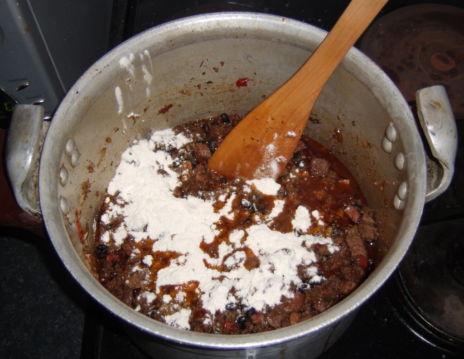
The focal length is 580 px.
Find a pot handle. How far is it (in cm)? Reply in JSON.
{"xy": [438, 138], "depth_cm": 42.2}
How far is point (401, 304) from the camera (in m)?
0.531
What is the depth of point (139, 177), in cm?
55.6
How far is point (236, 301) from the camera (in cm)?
49.6
